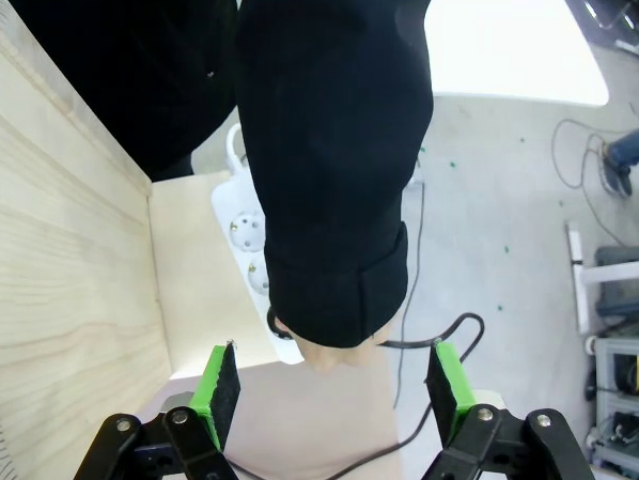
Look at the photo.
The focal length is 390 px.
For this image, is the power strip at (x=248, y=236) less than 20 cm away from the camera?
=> No
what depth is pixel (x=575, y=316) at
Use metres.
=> 1.496 m
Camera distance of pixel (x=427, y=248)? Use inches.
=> 55.9 in
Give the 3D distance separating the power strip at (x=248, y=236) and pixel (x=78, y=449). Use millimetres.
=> 227 mm
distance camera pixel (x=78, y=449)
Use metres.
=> 0.139 m
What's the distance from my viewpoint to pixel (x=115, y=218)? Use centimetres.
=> 26.2 cm
